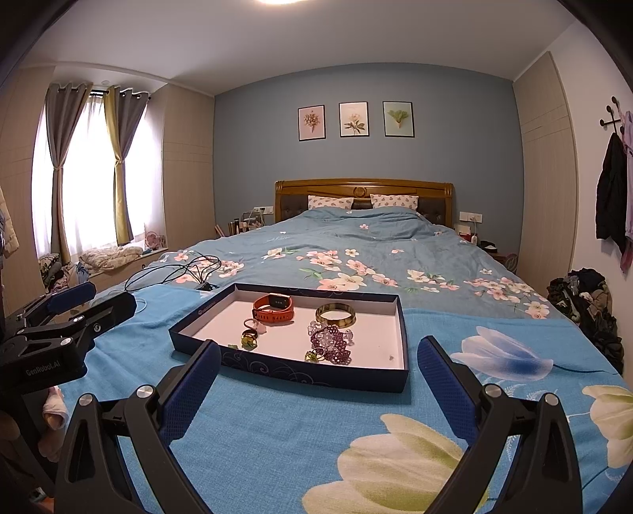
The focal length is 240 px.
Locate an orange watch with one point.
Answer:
(274, 308)

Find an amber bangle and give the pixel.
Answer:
(335, 314)

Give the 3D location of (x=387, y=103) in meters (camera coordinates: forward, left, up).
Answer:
(1.914, -0.689, 1.693)

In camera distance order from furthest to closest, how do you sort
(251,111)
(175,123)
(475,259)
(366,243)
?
(251,111), (175,123), (366,243), (475,259)

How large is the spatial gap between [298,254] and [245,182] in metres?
2.164

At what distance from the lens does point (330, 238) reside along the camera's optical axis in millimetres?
1216

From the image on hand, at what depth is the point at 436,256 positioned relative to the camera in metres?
1.087

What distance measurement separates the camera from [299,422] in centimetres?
19.0

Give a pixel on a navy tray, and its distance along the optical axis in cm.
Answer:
(285, 370), 24.0 cm

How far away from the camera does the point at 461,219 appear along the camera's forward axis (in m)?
2.054

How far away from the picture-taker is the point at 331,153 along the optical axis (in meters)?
2.252

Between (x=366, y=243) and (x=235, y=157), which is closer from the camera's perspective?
(x=366, y=243)

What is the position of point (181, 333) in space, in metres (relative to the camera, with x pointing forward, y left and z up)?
(0.298, 0.192, -0.084)

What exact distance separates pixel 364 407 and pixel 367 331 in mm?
142

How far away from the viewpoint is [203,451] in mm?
147

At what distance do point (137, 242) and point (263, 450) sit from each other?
9.105 ft

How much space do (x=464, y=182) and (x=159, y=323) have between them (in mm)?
2522

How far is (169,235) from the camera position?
2.222 meters

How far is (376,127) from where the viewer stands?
203.1 cm

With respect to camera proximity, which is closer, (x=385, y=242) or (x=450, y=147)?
(x=385, y=242)
